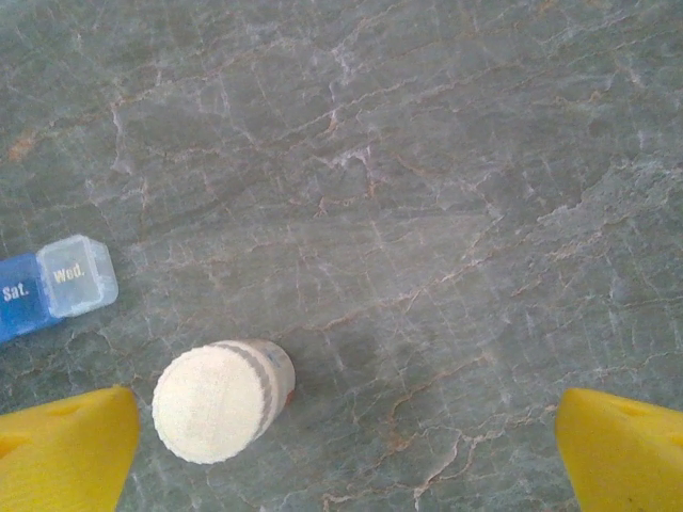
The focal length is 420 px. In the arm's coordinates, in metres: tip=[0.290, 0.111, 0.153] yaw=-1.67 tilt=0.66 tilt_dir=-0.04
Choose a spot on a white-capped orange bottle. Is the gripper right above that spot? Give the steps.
White-capped orange bottle: pixel (219, 401)
Spot straight below the gripper: (357, 368)
Error right in the image ≈ -0.048 m
Error up in the image ≈ -0.007 m
Image right, in the arm's axes = (cos(yaw), sin(yaw)) = (cos(-1.67), sin(-1.67)) = (-0.099, -0.995)
Image up, in the arm's axes = (-sin(yaw), cos(yaw)) = (0.995, -0.099)
Move = error right × image right + error up × image up = -0.048 × (-0.099, -0.995) + (-0.007) × (0.995, -0.099) = (-0.002, 0.048) m
Target = tip + move = (0.290, 0.111) + (-0.002, 0.048) = (0.288, 0.159) m
Distance to move = √((-0.002)² + 0.048²) = 0.048 m
Lined up (within 0.02 m)? 0.048 ≥ 0.02, so no
